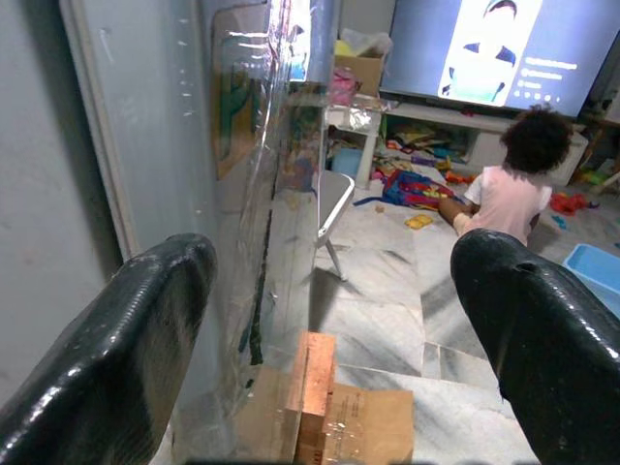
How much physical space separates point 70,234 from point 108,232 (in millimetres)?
13

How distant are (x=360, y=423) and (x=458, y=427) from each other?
242 millimetres

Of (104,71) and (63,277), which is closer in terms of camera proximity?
(104,71)

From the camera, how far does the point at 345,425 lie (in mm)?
903

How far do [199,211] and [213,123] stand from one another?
0.03 meters

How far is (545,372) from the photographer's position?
0.217 feet

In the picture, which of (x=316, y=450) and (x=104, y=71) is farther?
(x=316, y=450)

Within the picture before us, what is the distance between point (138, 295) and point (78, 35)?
77mm

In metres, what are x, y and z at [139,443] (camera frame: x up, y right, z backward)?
(-0.036, -0.029, -0.066)

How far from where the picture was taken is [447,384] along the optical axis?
1.04 metres

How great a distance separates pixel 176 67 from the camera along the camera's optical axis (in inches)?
4.22

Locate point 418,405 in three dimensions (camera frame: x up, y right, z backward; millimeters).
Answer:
(-437, 263, -976)

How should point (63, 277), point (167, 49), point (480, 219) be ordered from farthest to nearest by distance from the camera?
1. point (480, 219)
2. point (63, 277)
3. point (167, 49)

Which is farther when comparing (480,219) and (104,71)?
(480,219)

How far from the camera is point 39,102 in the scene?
0.370 ft

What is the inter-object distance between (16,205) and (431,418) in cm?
102.0

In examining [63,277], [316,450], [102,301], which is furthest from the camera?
[316,450]

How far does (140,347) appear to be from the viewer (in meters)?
0.06

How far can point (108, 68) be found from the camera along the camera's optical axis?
105 millimetres

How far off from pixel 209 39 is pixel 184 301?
7.8 cm

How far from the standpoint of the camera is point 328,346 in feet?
2.83

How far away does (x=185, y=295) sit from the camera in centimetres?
8.2

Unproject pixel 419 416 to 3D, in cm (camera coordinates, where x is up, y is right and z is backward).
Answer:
(-45.2, 25.9, -95.2)
